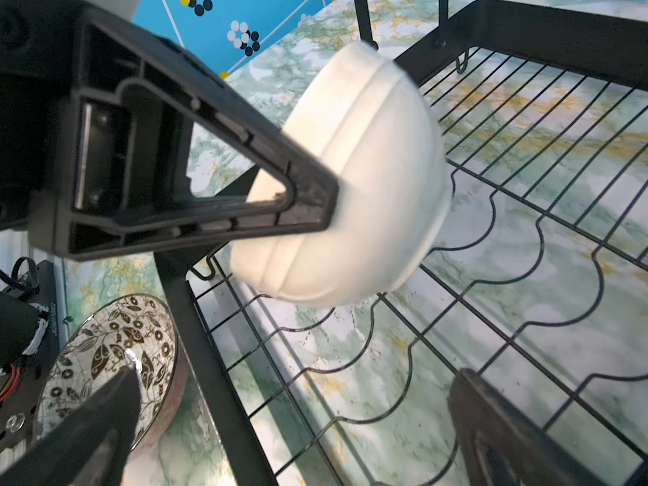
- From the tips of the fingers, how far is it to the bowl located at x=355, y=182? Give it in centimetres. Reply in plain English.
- Straight-line range from the fingertips to the bowl located at x=355, y=182: 6 centimetres.
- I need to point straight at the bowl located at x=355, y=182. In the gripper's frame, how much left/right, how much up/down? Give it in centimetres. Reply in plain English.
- The alignment correction needed for the bowl located at x=355, y=182 in the tool frame is 2 centimetres right and 5 centimetres up.
